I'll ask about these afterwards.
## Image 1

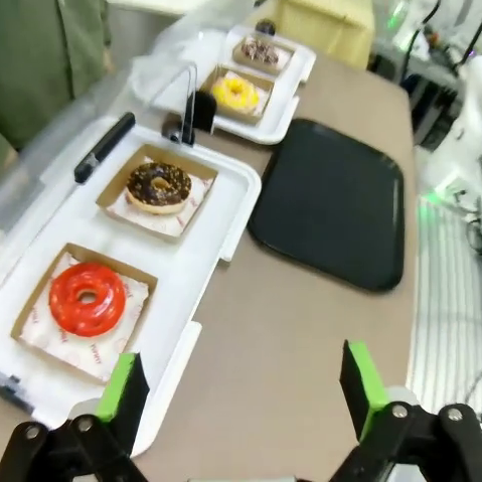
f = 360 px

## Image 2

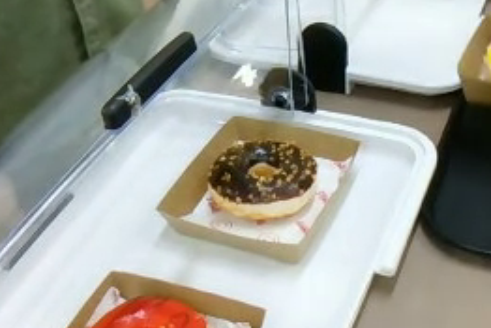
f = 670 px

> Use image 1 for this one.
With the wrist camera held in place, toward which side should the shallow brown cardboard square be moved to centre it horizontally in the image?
right
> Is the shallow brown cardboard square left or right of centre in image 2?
right
